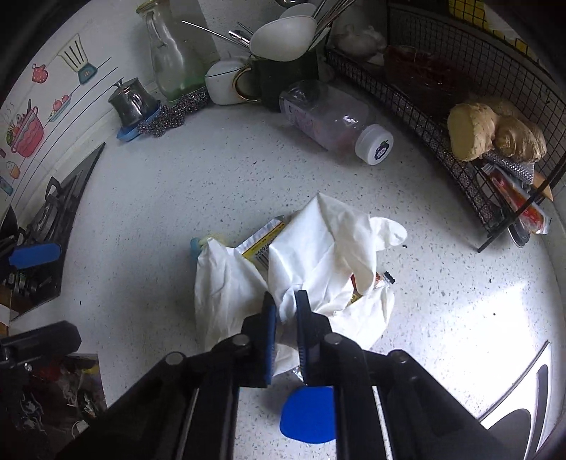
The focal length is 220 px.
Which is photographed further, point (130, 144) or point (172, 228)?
point (130, 144)

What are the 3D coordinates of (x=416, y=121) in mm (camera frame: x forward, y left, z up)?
(175, -142, 130)

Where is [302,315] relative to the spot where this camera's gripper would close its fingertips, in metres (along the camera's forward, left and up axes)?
(-0.031, -0.007, 0.001)

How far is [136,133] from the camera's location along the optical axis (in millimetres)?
329

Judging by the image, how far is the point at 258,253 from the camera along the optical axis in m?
0.166

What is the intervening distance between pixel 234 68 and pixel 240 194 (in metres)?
0.214

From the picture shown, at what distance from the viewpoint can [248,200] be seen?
8.08 inches

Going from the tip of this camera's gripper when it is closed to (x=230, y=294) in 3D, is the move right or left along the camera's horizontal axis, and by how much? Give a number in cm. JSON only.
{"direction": "left", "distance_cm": 3.4}

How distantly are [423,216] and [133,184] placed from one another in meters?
0.376

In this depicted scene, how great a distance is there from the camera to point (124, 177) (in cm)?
27.9

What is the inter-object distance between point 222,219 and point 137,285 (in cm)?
11.9

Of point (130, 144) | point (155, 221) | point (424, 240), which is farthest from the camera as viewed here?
point (130, 144)

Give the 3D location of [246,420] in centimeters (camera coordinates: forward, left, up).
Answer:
(12.1, 2.9, -13.8)

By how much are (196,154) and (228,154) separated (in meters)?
0.053

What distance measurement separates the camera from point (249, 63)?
9.05 inches

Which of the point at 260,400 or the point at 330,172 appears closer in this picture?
the point at 260,400

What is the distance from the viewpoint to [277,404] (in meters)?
0.125

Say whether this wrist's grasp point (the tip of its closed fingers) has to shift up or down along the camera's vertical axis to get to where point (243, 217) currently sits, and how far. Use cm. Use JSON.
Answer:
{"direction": "up", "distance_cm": 5.8}

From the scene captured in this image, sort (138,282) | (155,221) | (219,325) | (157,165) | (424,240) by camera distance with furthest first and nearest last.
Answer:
(157,165) → (155,221) → (138,282) → (424,240) → (219,325)

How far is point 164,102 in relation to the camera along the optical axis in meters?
0.340

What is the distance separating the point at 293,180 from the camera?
0.206 m

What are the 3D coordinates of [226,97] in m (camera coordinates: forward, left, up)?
(0.281, 0.093, 0.229)

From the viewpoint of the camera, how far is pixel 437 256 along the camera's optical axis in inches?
5.90

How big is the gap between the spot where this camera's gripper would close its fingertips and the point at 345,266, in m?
0.044

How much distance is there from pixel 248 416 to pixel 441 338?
0.160 meters

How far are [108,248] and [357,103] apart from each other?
1.164ft
